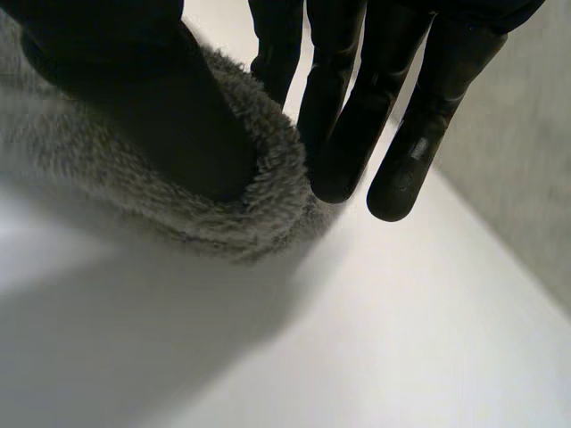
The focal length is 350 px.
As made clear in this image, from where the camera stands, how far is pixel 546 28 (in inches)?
20.30

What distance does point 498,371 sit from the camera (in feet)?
0.905

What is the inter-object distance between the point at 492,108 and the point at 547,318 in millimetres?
331

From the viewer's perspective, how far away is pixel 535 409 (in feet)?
0.904

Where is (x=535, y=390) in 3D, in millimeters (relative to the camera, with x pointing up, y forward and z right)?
(-154, 298, 217)

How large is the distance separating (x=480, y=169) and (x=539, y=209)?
0.352 feet

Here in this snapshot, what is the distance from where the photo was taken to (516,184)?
1.876 ft

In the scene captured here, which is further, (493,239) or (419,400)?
(493,239)

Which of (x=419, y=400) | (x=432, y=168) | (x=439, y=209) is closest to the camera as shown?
(x=419, y=400)

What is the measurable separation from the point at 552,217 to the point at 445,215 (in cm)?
21.9

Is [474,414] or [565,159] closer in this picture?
[474,414]

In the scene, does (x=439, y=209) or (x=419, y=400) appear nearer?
(x=419, y=400)

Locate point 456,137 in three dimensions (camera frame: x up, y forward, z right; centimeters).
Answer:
(12.7, 60.7, 30.2)

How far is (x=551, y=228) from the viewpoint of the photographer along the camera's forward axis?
1.827 feet

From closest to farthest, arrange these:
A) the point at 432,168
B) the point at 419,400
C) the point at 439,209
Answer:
the point at 419,400 < the point at 439,209 < the point at 432,168

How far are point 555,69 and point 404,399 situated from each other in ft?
1.844

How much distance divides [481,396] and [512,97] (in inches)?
19.53

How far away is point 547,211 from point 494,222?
75 millimetres

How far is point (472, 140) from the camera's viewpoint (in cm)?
59.4

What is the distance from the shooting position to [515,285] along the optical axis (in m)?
0.485

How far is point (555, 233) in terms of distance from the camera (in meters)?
0.555

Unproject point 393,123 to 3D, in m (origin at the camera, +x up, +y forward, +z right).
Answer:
(0.162, 0.647, 0.204)

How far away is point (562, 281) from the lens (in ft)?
1.842
